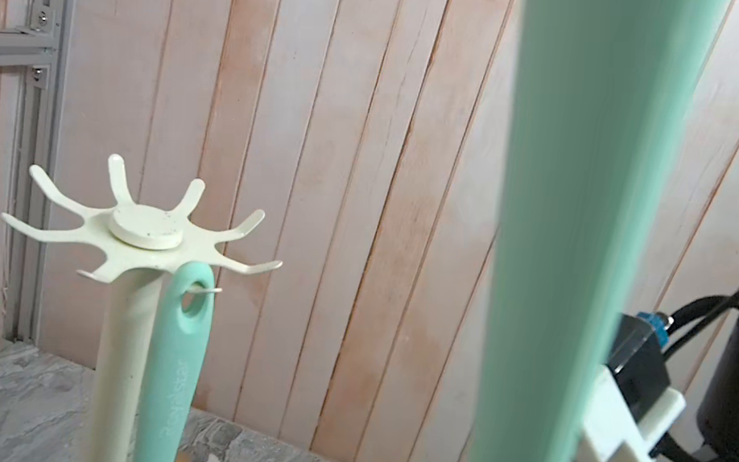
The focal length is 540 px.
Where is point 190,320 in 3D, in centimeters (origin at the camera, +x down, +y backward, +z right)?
(2.9, -18.3, -6.2)

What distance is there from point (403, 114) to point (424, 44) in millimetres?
78

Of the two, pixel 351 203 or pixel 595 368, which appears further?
pixel 351 203

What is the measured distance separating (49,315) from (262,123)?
395mm

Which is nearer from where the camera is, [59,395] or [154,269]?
[154,269]

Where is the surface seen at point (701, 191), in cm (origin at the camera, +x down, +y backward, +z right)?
(-4.2, -63.7, 37.4)

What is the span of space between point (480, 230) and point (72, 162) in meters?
0.53

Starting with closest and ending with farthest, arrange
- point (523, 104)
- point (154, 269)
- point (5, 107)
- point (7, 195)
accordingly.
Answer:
point (523, 104)
point (154, 269)
point (5, 107)
point (7, 195)

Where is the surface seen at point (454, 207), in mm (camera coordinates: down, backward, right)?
(-27, -670, 101)

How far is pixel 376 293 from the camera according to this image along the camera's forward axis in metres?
0.71

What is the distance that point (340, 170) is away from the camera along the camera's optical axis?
2.195 ft

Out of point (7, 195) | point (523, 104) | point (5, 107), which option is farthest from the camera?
point (7, 195)

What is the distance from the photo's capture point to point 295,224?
691 mm

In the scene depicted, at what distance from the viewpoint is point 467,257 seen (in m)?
0.68

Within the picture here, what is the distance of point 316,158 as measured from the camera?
2.189ft

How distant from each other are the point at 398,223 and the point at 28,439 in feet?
1.56

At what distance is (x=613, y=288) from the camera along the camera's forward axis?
0.05m

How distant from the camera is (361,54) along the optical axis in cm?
63.1

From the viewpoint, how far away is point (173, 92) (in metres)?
0.65

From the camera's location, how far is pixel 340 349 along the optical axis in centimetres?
73.1

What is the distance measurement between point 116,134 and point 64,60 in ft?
0.33

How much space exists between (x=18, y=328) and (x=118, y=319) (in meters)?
0.65

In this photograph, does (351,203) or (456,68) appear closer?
(456,68)
